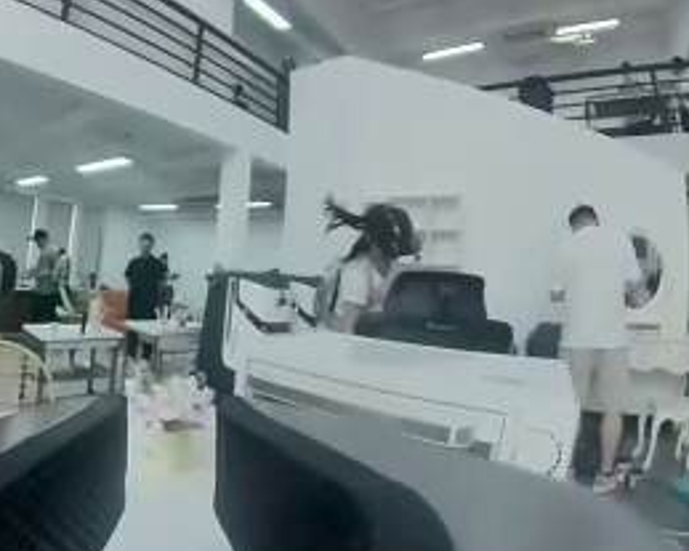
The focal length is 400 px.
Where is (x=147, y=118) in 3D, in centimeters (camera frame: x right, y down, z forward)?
(-157.2, -131.0, 287.4)

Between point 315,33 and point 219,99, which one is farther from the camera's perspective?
point 315,33

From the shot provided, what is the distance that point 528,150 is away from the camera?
11.540 ft

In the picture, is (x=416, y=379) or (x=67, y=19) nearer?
(x=416, y=379)

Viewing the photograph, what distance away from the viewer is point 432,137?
3813 millimetres

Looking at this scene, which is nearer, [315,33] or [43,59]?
[43,59]

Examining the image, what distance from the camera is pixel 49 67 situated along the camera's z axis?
6.309ft

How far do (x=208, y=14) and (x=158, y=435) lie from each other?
163.79 inches

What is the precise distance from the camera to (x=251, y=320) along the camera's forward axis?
3.403 metres

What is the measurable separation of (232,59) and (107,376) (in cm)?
341.5

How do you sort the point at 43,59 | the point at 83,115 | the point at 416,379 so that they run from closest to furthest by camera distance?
the point at 416,379 < the point at 43,59 < the point at 83,115

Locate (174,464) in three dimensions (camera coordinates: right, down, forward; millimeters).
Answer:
(-269, 343, 644)

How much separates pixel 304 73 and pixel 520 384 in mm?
4544

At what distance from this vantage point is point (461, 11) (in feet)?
19.268

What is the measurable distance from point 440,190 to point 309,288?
147.4 centimetres

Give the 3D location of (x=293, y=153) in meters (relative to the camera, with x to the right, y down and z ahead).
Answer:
(-0.507, -1.345, 4.355)

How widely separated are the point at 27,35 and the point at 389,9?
553.3cm

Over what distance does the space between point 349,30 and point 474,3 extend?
2043 mm

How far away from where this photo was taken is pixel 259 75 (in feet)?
13.688

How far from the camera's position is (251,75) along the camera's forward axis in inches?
159.48

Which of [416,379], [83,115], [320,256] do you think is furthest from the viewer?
[320,256]

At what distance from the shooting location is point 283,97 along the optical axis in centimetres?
450.3

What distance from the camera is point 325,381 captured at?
52.3cm
